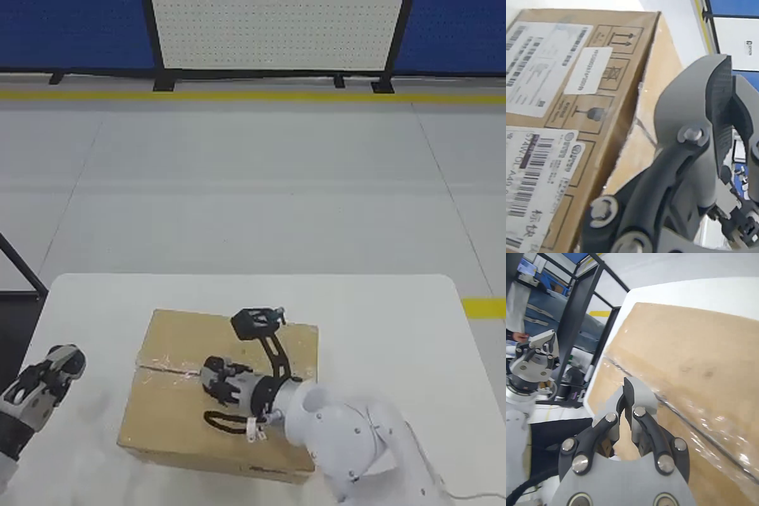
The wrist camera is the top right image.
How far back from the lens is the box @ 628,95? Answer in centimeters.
23.5 centimeters
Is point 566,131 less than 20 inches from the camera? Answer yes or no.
Yes
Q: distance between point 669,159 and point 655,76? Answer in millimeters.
181 millimeters
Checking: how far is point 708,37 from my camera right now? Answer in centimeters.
349.5 centimeters
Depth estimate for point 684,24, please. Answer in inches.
105.4 inches
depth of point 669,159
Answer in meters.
0.087 meters
